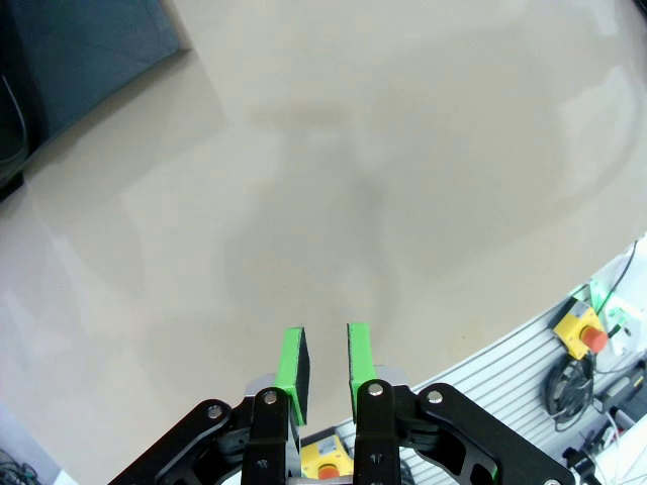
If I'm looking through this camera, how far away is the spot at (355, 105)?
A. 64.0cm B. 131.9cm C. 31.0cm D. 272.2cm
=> C
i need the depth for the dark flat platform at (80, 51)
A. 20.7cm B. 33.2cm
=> A
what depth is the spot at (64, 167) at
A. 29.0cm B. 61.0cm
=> A
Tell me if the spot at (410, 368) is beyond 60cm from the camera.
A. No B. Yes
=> A
